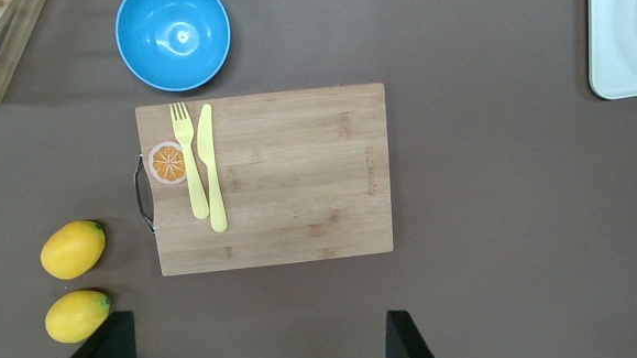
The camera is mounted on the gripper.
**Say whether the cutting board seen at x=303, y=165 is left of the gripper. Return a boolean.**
False

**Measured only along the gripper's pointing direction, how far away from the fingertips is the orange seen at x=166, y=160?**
39.9 cm.

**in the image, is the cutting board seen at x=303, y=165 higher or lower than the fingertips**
Higher.

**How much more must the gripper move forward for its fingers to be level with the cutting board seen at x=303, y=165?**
41.3 cm.

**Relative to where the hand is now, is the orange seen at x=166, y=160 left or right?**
Left.

